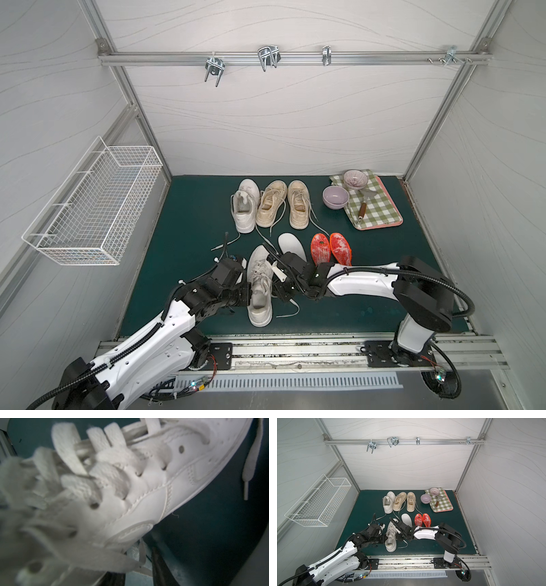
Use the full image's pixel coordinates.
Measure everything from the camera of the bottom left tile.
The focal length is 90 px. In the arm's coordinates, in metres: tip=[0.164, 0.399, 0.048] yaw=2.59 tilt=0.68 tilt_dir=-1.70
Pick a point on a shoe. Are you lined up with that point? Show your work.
Shoe: at (181, 483)
Spot straight below the gripper: (148, 544)
Offset right in the image ≈ 0.036 m
Offset up in the image ≈ 0.058 m
Image right, in the arm's axes = (cos(yaw), sin(yaw)) = (cos(2.59), sin(2.59)) = (-0.852, 0.524)
Image up, in the arm's axes = (-sin(yaw), cos(yaw)) = (-0.524, -0.852)
Move = offset right × image right + offset up × image up = 0.036 × (-0.852, 0.524) + 0.058 × (-0.524, -0.852) = (-0.061, -0.031) m
Goal = tip + move = (0.164, 0.399) + (-0.061, -0.031) = (0.103, 0.368) m
Distance to move = √((-0.061)² + (-0.031)²) = 0.068 m
Lined up (within 0.02 m)? 0.068 ≥ 0.02, so no
